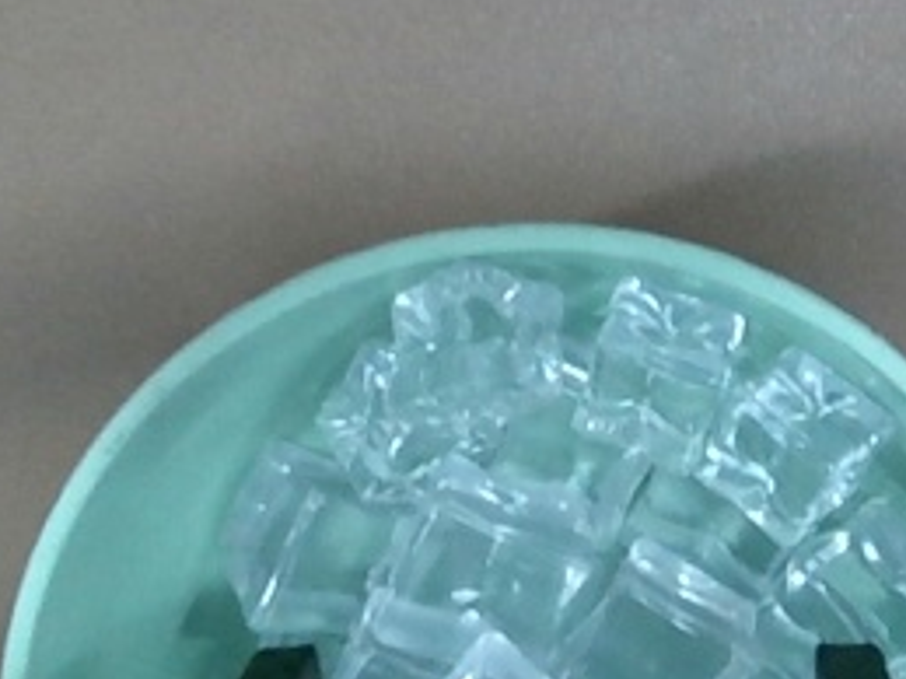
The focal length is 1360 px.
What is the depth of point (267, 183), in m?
0.213
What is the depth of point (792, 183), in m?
0.210
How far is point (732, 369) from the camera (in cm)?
17.5
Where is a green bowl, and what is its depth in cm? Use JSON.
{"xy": [131, 645], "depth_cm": 18.3}
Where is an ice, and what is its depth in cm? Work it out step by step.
Pixel: (792, 446)
Edges: (731, 396), (852, 492)
Size in pixels = √((852 − 731)² + (492 − 396)²) = 154 px
Real size ≈ 2.1 cm
Depth = focal length × real size ÷ size in pixels = 1360 × 2.1 ÷ 154 = 18.5 cm
